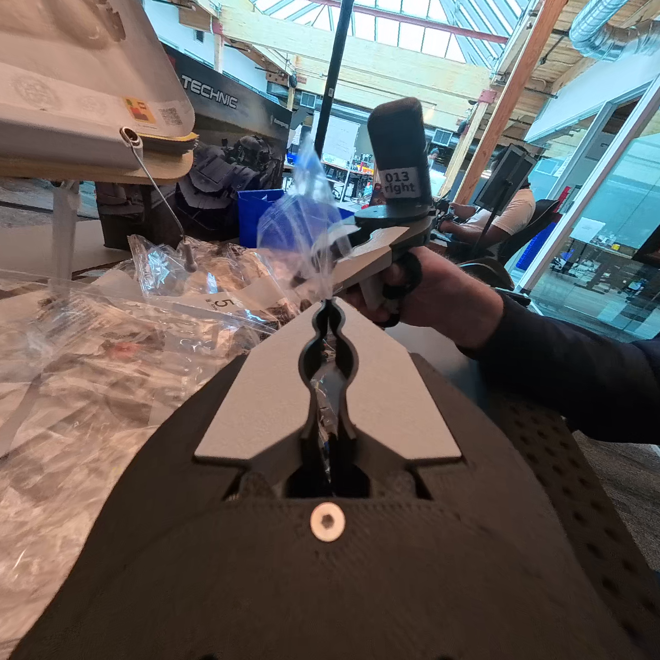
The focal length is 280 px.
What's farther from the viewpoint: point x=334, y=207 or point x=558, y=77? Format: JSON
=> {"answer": "point x=558, y=77"}
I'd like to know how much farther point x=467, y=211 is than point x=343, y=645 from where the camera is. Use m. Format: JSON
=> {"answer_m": 1.99}
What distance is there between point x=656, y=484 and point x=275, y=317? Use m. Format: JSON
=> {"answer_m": 2.14}
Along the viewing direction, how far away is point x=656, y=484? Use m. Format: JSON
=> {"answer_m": 1.38}
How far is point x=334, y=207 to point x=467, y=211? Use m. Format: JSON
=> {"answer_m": 2.27}
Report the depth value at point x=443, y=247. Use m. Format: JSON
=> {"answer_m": 1.51}
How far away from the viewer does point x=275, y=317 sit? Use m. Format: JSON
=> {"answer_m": 0.33}
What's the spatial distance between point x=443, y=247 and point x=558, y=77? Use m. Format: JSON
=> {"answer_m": 5.75}
